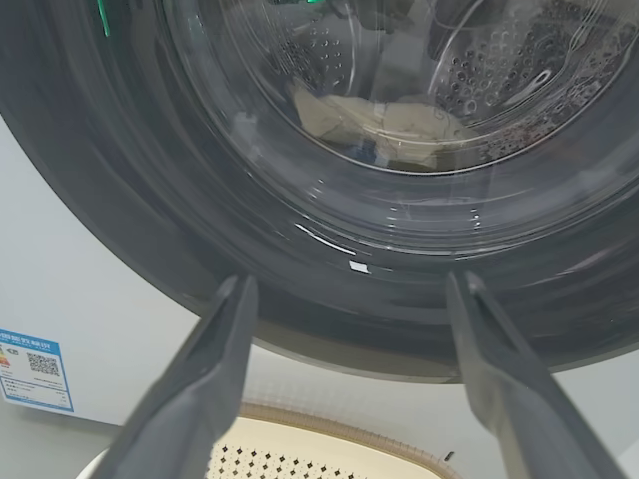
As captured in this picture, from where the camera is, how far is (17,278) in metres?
0.326

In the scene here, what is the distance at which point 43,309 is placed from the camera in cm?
34.4

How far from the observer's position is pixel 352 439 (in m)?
0.381

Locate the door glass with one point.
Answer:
(402, 31)

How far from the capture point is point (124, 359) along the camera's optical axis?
380mm

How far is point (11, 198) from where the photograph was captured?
11.17 inches

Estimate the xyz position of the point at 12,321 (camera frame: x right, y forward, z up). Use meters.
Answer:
(-0.215, 0.353, -0.057)

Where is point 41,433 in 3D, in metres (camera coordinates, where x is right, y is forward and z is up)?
(-0.246, 0.452, -0.171)

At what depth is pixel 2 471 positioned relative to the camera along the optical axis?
423 millimetres

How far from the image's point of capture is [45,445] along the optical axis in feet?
1.460

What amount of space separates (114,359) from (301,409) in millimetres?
153

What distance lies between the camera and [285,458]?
39.9 cm
